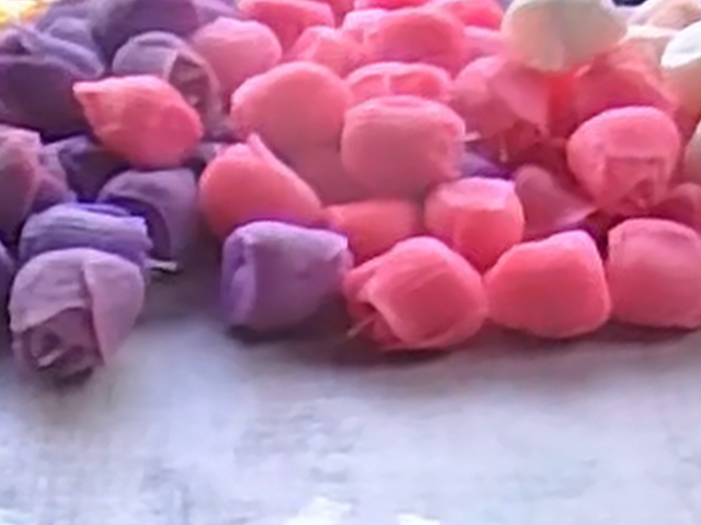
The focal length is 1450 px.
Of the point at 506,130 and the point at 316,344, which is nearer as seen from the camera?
the point at 316,344

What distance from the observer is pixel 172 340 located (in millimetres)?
489

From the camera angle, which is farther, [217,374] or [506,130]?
[506,130]

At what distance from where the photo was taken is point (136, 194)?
0.516 m

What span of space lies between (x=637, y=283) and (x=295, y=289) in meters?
0.117

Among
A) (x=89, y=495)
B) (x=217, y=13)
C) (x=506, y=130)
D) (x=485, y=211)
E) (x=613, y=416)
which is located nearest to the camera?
(x=89, y=495)

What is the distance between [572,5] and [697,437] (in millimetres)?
205

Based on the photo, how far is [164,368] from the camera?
47.2 cm

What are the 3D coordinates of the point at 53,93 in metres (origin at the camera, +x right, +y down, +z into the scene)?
(-0.115, -0.065, 0.570)

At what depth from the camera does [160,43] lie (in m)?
0.576

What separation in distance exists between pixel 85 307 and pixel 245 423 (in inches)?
2.43

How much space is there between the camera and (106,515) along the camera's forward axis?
15.69 inches

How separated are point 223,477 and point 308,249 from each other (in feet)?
0.324

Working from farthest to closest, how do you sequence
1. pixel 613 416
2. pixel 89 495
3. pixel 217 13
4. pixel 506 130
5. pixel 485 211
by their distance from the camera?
pixel 217 13, pixel 506 130, pixel 485 211, pixel 613 416, pixel 89 495

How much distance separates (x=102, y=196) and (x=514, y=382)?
158 millimetres

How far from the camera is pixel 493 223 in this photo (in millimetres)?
501

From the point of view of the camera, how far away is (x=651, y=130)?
20.32 inches

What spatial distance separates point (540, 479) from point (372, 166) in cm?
15.7

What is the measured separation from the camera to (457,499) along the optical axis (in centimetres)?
41.1

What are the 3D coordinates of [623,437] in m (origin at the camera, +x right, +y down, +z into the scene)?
(0.084, 0.054, 0.443)

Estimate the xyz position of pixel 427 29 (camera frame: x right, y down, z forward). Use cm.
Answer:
(3.2, -9.6, 60.0)

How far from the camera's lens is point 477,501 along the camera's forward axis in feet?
1.346

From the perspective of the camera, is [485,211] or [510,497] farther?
[485,211]
